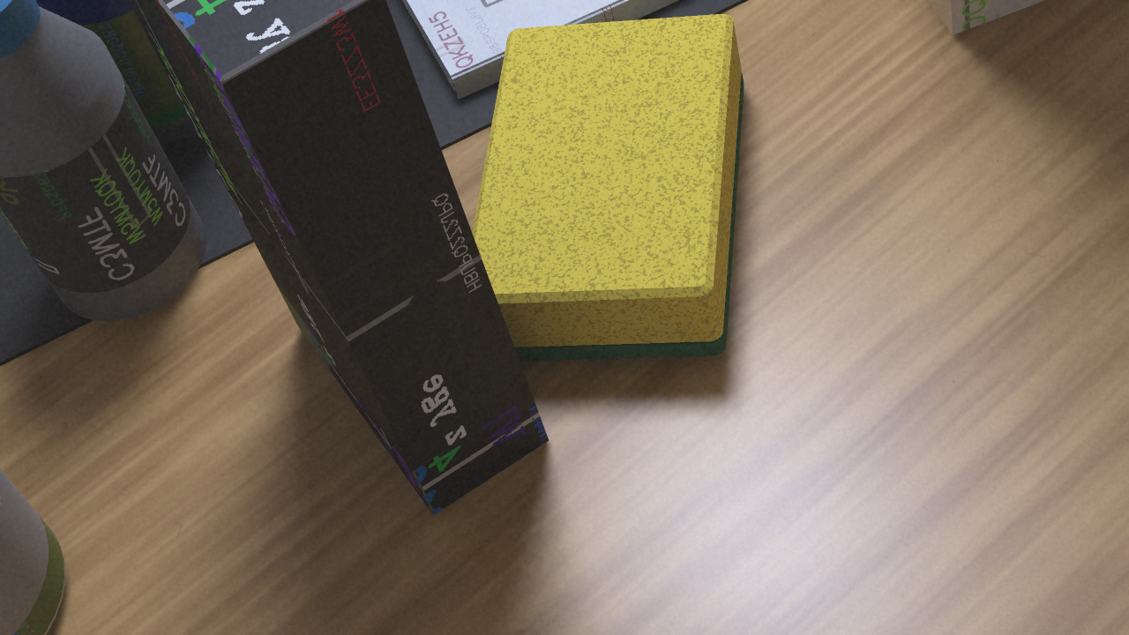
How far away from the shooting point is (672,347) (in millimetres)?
518

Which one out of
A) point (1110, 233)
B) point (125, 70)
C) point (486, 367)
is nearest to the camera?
point (486, 367)

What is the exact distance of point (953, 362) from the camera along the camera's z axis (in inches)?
19.84

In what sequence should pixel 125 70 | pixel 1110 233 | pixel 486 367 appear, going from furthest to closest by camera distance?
pixel 125 70, pixel 1110 233, pixel 486 367

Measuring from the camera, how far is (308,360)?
552 millimetres

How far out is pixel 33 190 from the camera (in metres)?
0.527

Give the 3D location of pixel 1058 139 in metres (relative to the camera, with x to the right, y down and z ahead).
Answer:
(0.151, -0.054, 0.546)

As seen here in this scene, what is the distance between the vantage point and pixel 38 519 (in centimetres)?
50.9

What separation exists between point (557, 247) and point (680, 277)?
0.039m

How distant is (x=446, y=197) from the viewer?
16.91 inches

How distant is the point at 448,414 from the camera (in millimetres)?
482

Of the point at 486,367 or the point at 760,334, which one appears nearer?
the point at 486,367

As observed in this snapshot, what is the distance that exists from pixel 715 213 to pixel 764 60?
9.8 cm

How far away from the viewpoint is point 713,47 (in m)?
0.553

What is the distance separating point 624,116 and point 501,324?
0.334 ft

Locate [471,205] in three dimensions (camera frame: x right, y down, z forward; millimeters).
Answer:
(-30, -36, 578)

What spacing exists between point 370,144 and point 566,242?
0.396 ft

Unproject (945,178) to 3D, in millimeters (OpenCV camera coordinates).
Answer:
(116, -42, 545)

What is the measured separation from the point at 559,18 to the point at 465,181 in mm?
68

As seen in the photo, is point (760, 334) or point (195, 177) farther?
point (195, 177)

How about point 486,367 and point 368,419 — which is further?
point 368,419

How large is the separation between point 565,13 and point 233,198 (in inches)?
6.04

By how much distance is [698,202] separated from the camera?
0.516 metres
